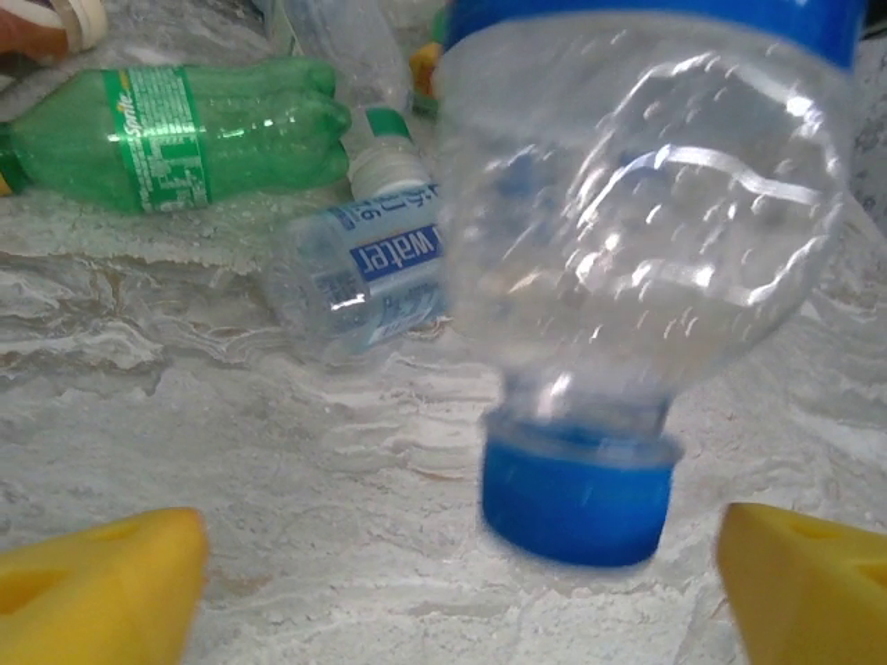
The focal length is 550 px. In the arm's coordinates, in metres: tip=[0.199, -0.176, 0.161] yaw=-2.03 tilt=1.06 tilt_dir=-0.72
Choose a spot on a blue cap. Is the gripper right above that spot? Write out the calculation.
Blue cap: at (580, 499)
Going straight down, the gripper lands at: (457, 538)
Error right in the picture ≈ 0.009 m
Error up in the picture ≈ 0.001 m
Picture right, in the arm's axes = (cos(yaw), sin(yaw)) = (cos(-2.03), sin(-2.03)) = (-0.443, -0.896)
Picture up, in the arm's axes = (-sin(yaw), cos(yaw)) = (0.896, -0.443)
Move = error right × picture right + error up × picture up = 0.009 × (-0.443, -0.896) + 0.001 × (0.896, -0.443) = (-0.003, -0.009) m
Goal = tip + move = (0.199, -0.176) + (-0.003, -0.009) = (0.196, -0.185) m
Distance to move = √((-0.003)² + (-0.009)²) = 0.009 m
Lined up (within 0.02 m)? 0.009 < 0.02, so yes
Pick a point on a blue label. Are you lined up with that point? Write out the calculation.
Blue label: at (369, 272)
Going straight down, the gripper lands at: (457, 538)
Error right in the picture ≈ -0.001 m
Error up in the picture ≈ 0.119 m
Picture right, in the arm's axes = (cos(yaw), sin(yaw)) = (cos(-2.03), sin(-2.03)) = (-0.443, -0.896)
Picture up, in the arm's axes = (-sin(yaw), cos(yaw)) = (0.896, -0.443)
Move = error right × picture right + error up × picture up = -0.001 × (-0.443, -0.896) + 0.119 × (0.896, -0.443) = (0.107, -0.052) m
Goal = tip + move = (0.199, -0.176) + (0.107, -0.052) = (0.306, -0.228) m
Distance to move = √(0.107² + (-0.052)²) = 0.119 m
Lined up (within 0.02 m)? 0.119 ≥ 0.02, so no
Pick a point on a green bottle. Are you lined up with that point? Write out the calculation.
Green bottle: at (180, 132)
Going straight down, the gripper lands at: (457, 538)
Error right in the picture ≈ -0.084 m
Error up in the picture ≈ 0.167 m
Picture right, in the arm's axes = (cos(yaw), sin(yaw)) = (cos(-2.03), sin(-2.03)) = (-0.443, -0.896)
Picture up, in the arm's axes = (-sin(yaw), cos(yaw)) = (0.896, -0.443)
Move = error right × picture right + error up × picture up = -0.084 × (-0.443, -0.896) + 0.167 × (0.896, -0.443) = (0.187, 0.001) m
Goal = tip + move = (0.199, -0.176) + (0.187, 0.001) = (0.386, -0.175) m
Distance to move = √(0.187² + 0.001²) = 0.187 m
Lined up (within 0.02 m)? 0.187 ≥ 0.02, so no
